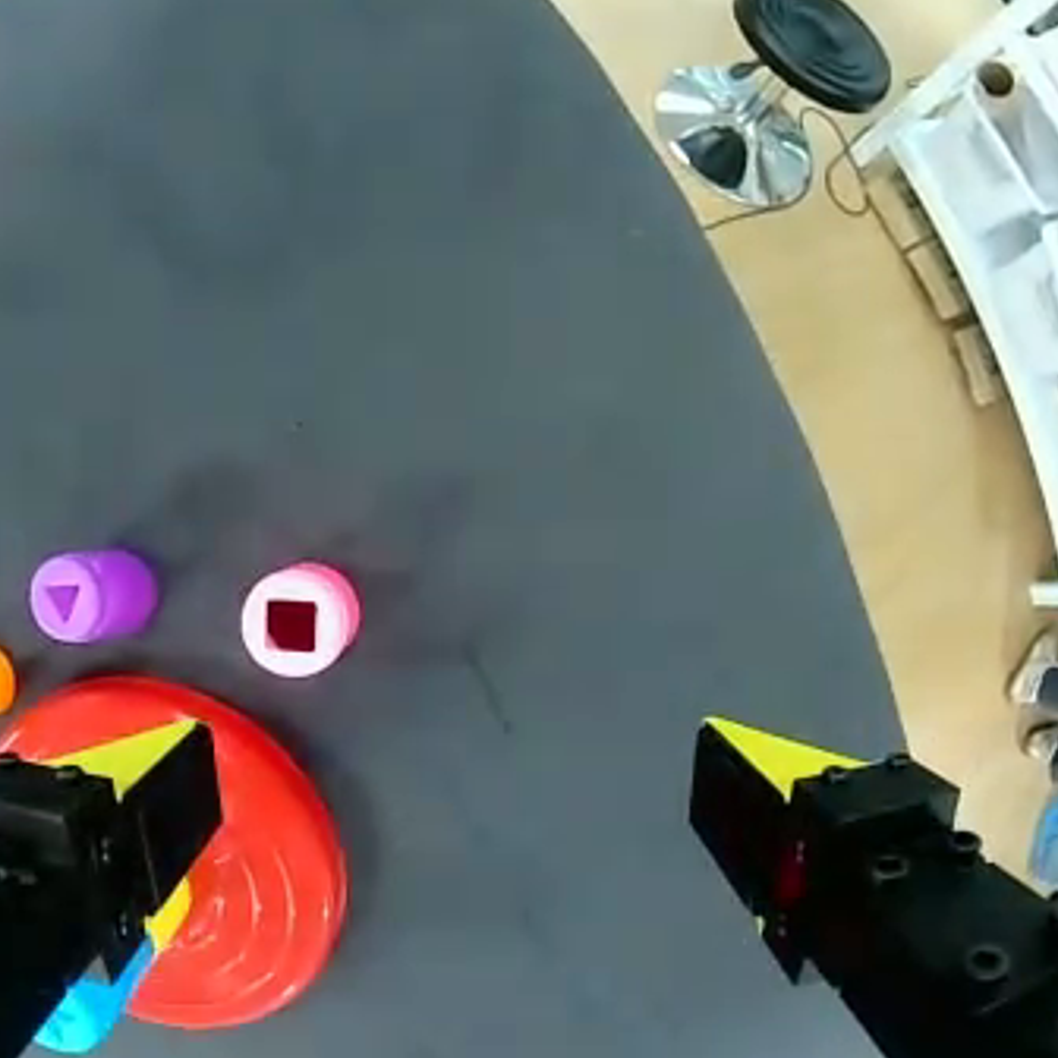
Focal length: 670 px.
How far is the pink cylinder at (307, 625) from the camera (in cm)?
21.9
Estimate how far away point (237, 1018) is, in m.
0.212
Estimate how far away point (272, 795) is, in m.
0.228
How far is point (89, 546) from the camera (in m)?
0.249
